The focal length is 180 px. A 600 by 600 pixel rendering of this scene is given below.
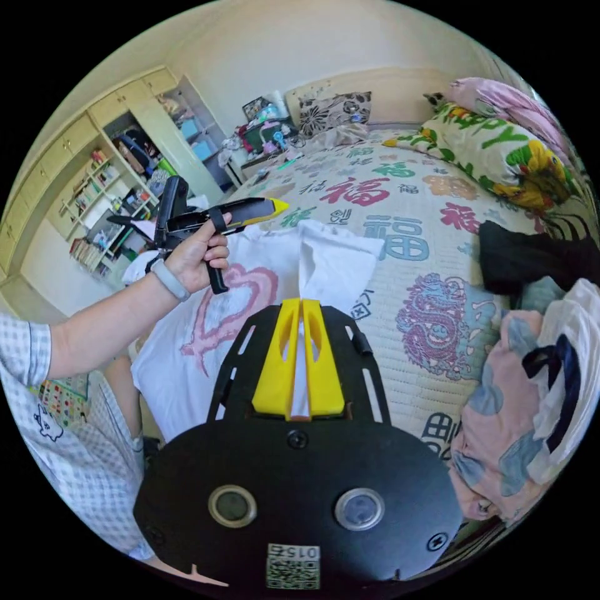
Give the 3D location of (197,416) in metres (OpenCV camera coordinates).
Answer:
(-0.197, 0.210, 0.260)

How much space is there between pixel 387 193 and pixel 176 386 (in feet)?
2.357

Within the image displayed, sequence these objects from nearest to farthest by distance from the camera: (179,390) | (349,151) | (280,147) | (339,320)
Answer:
(339,320), (179,390), (349,151), (280,147)

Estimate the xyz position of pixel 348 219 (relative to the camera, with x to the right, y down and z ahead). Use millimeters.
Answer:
(111, -203, 379)

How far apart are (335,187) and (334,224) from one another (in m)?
0.231

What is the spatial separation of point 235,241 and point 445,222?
22.26 inches

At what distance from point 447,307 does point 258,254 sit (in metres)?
0.406

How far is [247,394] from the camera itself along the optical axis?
62 mm

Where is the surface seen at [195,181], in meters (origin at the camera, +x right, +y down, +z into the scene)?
(-1.486, -1.730, 1.828)

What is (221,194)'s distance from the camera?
7.423ft

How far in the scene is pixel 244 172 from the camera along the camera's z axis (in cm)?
157.0

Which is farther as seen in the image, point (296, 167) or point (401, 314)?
point (296, 167)

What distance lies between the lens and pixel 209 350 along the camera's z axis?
32.4 cm

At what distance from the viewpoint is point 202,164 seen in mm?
1804

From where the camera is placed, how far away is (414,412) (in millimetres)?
167

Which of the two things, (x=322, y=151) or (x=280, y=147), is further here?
(x=280, y=147)

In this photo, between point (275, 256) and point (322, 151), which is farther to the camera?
point (322, 151)

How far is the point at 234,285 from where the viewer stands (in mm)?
387

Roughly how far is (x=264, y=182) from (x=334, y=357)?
1087 millimetres

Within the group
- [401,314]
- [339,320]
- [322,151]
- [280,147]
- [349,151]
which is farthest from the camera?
[280,147]

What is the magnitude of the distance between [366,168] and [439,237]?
0.465 meters

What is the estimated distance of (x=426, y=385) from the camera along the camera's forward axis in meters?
0.176

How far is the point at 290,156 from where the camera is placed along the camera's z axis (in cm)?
96.5
